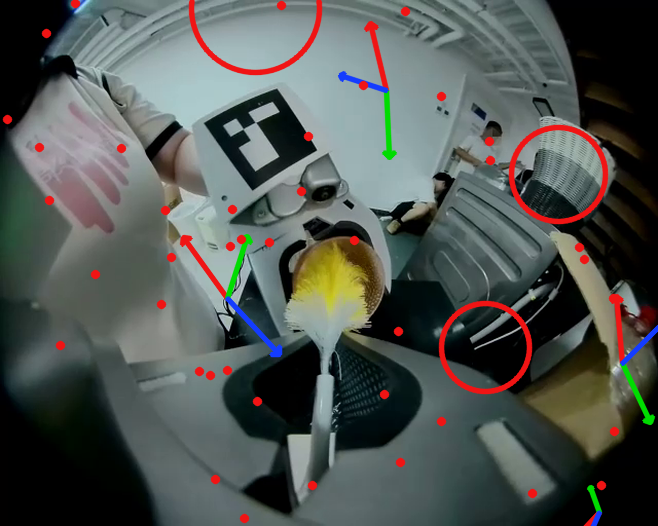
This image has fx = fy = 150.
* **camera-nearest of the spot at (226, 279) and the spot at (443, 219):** The spot at (443, 219)
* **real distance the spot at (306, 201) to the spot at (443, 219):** 75.1 cm
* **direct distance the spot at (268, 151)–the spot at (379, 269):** 12.2 cm
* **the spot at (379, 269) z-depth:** 13.3 cm
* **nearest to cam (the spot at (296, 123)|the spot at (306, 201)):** The spot at (296, 123)
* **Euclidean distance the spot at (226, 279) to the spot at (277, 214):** 147.5 cm
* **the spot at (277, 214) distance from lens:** 10.3 cm
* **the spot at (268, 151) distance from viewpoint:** 7.7 cm
